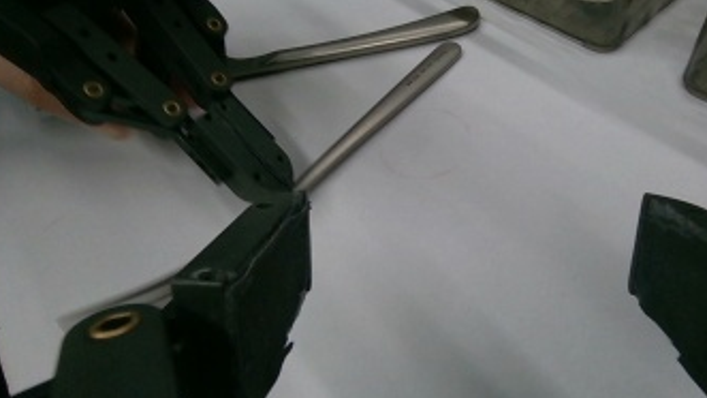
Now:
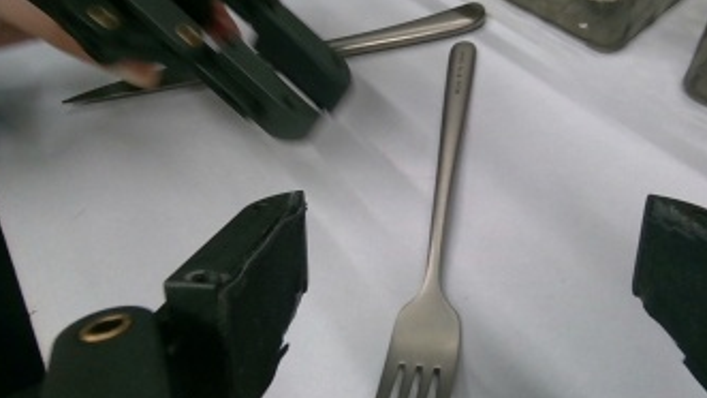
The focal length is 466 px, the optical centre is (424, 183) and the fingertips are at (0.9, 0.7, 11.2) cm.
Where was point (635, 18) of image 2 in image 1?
[631, 17]
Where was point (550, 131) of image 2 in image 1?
[550, 129]
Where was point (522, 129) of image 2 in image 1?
[521, 128]
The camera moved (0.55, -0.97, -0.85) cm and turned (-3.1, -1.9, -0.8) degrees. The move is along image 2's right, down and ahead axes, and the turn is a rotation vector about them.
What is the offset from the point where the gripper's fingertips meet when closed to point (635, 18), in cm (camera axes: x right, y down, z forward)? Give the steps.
In image 1: (631, 17)
Lens distortion: small
Corrected for the turn = (631, 17) rotated by (3.1, 1.9, 0.8) degrees = (657, -12)
Disparity in y = -12 - 18 = -30 px
Pixels from centre = -12 - 183 = -195 px
Depth = (focal length * move down - pixels from centre * move ahead) / disparity = (466 * (-0.97) - (-195) * (-0.85)) / (-30) = (-452.02 - 165.75) / (-30) = -617.77 / (-30) = 20.6 cm
Right of the camera = (x - centre x) * depth / focal length = (635 - 424) * 20.6 / 466 = 9.3 cm
Down from the camera = (y - centre y) * depth / focal length = (18 - 183) * 20.6 / 466 = -7.3 cm
Offset = (right, down, depth) - fingertips = (9.3, -7.3, 20.6) - (0.9, 0.7, 11.2) = (8.4, -8.0, 9.4) cm
Between the fingers? no
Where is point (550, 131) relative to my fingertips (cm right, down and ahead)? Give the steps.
In image 1: (550, 129)
Lens distortion: small
Corrected for the turn = (550, 129) rotated by (3.1, 1.9, 0.8) degrees = (569, 105)
Disparity in y = 105 - 131 = -26 px
Pixels from centre = 105 - 183 = -78 px
Depth = (focal length * move down - pixels from centre * move ahead) / disparity = (466 * (-0.97) - (-78) * (-0.85)) / (-26) = (-452.02 - 66.3) / (-26) = -518.32 / (-26) = 19.9 cm
Right of the camera = (x - centre x) * depth / focal length = (550 - 424) * 19.9 / 466 = 5.4 cm
Down from the camera = (y - centre y) * depth / focal length = (131 - 183) * 19.9 / 466 = -2.2 cm
Offset = (right, down, depth) - fingertips = (5.4, -2.2, 19.9) - (0.9, 0.7, 11.2) = (4.5, -2.9, 8.7) cm
Between the fingers? no
